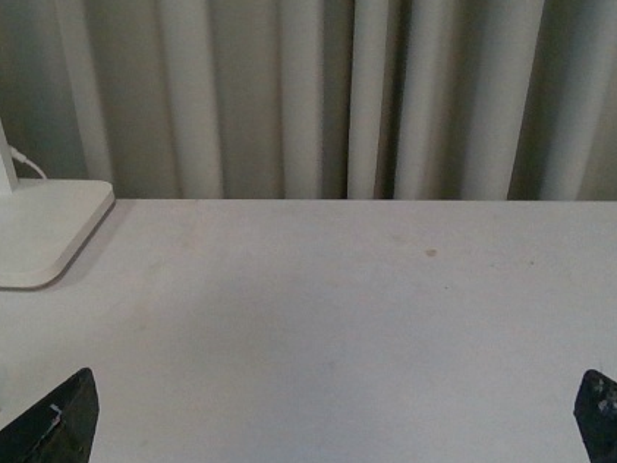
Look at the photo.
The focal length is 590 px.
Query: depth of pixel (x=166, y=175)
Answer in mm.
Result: The estimated depth of pixel (x=166, y=175) from the camera is 605 mm.
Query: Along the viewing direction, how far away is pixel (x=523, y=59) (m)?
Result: Pixel (x=523, y=59) lies at roughly 0.503 m from the camera.
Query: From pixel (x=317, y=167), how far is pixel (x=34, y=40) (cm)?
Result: Going straight from pixel (x=317, y=167) to pixel (x=34, y=40) covers 29.4 cm.
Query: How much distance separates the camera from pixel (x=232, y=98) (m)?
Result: The depth of pixel (x=232, y=98) is 0.563 m.
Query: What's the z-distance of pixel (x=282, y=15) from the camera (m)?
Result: Pixel (x=282, y=15) appears at a camera distance of 0.512 m.
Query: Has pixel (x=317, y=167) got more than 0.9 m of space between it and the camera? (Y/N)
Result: N
